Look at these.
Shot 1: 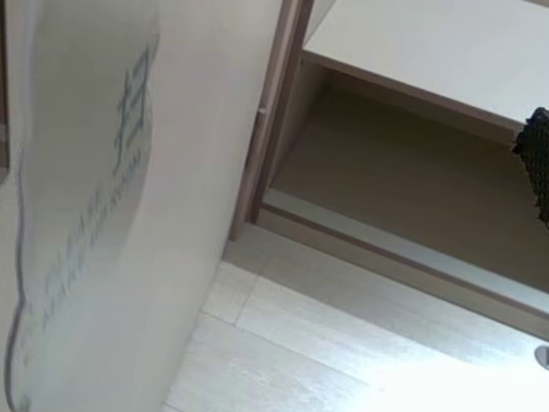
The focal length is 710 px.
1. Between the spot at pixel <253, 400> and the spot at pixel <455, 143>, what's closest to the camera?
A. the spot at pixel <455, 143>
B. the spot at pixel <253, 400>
B.
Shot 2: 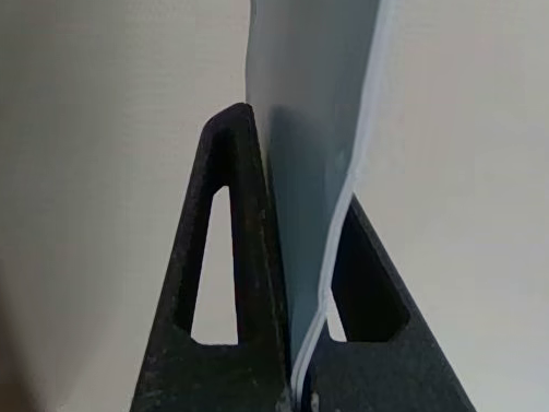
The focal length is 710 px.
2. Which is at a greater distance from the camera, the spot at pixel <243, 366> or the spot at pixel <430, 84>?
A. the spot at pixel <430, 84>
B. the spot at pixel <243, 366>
A.
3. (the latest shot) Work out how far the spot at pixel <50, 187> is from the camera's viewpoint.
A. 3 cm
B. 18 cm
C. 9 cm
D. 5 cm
B.
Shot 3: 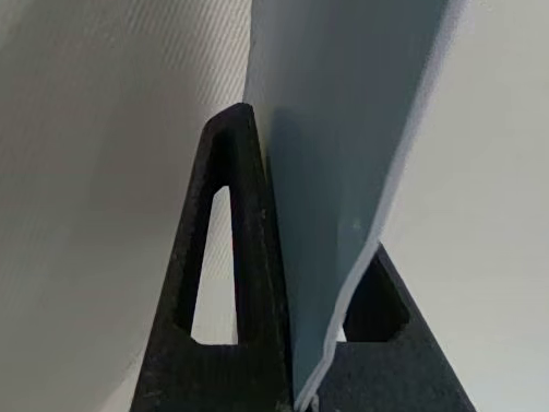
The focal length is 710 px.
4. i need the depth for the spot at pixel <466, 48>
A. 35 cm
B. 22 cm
B.
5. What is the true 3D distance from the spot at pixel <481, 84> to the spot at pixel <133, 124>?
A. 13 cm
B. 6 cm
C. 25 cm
A.
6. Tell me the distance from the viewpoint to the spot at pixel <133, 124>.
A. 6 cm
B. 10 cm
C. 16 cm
C.
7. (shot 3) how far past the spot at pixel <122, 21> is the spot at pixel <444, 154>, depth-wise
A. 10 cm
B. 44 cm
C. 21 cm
A.
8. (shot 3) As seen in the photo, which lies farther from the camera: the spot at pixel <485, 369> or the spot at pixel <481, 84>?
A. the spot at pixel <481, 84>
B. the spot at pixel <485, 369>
B.
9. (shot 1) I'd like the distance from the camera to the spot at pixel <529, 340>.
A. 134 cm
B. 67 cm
A.
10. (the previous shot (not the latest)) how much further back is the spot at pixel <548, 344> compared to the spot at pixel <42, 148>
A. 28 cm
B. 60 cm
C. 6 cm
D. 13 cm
A.
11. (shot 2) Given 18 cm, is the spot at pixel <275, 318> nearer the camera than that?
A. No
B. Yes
B.
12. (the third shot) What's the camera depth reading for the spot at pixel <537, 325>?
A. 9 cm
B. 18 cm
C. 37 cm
C.
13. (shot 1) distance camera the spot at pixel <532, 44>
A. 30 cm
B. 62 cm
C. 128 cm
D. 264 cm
C.
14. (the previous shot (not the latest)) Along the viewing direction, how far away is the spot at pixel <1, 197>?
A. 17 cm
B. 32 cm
A.
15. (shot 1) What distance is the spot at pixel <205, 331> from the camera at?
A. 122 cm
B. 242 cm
A.
